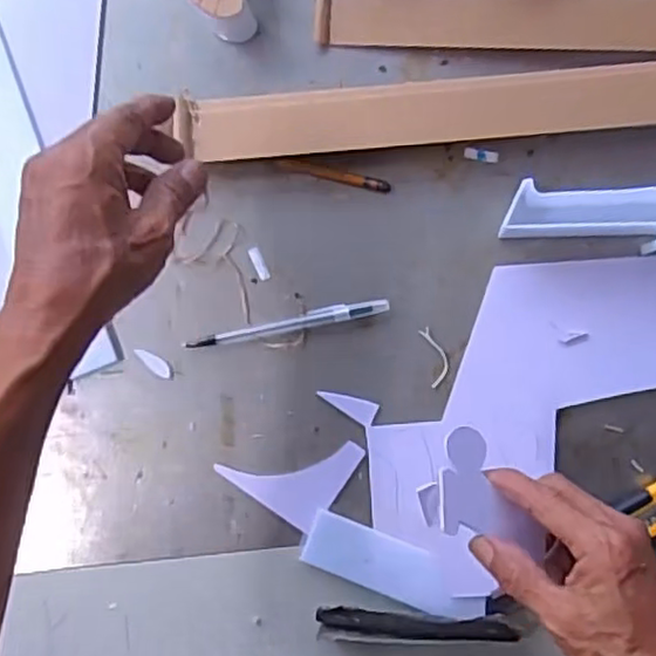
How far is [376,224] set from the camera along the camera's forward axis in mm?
543

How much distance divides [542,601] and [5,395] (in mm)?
288

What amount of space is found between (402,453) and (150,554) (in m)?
0.198

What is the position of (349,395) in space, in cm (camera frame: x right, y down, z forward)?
(1.7, 4.8, 53.8)

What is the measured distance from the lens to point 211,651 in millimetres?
539

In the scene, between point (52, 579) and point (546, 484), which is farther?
point (52, 579)

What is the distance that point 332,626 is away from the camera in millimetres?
516

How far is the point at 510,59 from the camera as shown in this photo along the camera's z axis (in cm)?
53.5

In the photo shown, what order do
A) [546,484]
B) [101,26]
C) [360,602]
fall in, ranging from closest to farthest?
[546,484] < [360,602] < [101,26]

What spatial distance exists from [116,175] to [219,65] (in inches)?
9.19

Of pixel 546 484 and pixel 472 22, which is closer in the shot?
pixel 546 484

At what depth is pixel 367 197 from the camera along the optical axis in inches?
21.46

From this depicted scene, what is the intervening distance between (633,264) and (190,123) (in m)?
0.330

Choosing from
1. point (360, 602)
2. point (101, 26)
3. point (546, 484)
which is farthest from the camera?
point (101, 26)

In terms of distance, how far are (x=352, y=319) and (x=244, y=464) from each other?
0.431ft

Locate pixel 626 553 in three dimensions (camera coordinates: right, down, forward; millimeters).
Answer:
(156, 117, 382)

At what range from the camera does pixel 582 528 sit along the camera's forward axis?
39.6 cm

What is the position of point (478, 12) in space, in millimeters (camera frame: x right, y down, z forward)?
(110, -229, 527)

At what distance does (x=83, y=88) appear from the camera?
0.575m

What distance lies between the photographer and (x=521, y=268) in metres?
0.522

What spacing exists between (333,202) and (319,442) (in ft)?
0.576

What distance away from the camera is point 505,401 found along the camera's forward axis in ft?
1.707
